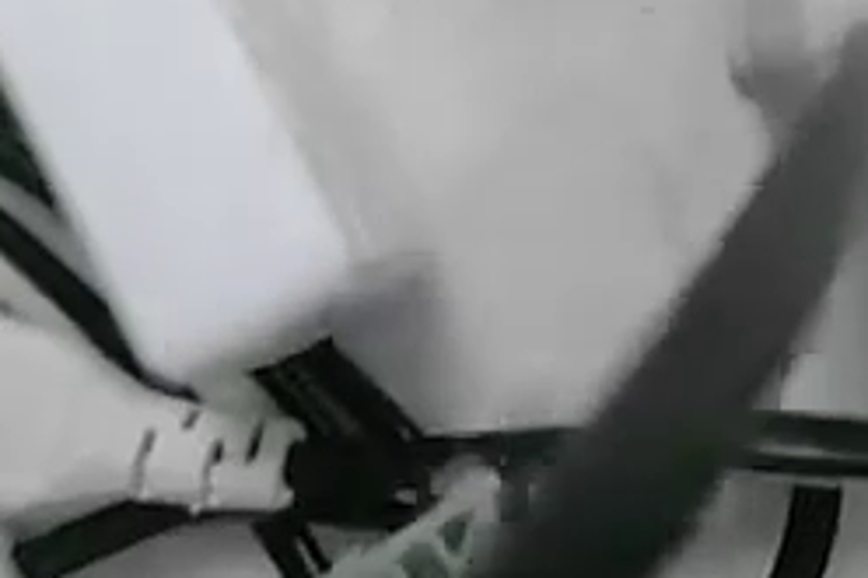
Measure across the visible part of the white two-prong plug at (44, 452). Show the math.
Physical size ≈ 2.2 cm
Endpoints: (15, 535), (83, 343)
Size in pixels = √((83 − 15)² + (535 − 343)²) = 204 px
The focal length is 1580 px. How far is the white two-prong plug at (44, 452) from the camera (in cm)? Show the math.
Distance = focal length × physical size ÷ size in pixels = 1580 × 2.2 ÷ 204 = 17.0 cm
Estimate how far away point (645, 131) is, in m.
0.163
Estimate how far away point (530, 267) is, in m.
0.167
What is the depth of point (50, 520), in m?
0.169
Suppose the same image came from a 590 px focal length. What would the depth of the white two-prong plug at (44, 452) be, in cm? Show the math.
Distance = focal length × physical size ÷ size in pixels = 590 × 2.2 ÷ 204 = 6.4 cm
